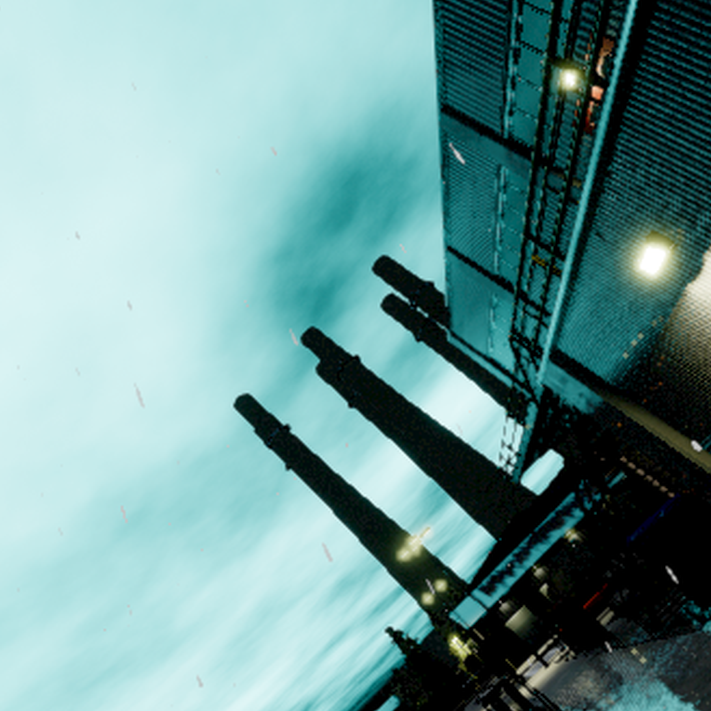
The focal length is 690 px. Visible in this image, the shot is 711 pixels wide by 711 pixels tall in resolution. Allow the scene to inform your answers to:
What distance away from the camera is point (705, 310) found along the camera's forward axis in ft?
28.4

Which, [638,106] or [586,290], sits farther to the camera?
[586,290]

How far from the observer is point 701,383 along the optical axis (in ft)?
32.1

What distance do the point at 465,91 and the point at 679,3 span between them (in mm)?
18045

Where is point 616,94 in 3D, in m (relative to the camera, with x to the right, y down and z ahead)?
(2.16, -2.19, 6.96)

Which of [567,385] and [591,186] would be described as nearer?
[591,186]

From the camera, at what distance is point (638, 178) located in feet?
26.0

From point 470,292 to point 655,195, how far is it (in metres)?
26.1

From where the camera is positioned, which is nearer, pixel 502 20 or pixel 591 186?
pixel 591 186

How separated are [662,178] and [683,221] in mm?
537

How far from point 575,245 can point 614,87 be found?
7.76 feet

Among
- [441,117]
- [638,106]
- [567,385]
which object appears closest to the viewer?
[638,106]

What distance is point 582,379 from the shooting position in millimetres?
11627

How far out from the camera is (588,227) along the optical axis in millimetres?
8910

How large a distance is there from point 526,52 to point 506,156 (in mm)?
3716

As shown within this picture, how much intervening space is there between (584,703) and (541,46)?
17260mm

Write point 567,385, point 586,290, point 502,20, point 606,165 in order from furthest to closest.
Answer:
point 502,20 → point 567,385 → point 586,290 → point 606,165

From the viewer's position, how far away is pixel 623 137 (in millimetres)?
7656

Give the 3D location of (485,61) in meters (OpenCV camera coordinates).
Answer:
(3.31, -8.02, 21.93)

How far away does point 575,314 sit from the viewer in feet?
35.2

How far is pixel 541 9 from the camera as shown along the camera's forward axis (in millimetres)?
19383

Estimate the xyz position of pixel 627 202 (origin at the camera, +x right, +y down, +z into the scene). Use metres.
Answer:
(2.74, -1.51, 8.28)

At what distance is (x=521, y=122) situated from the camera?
2294cm
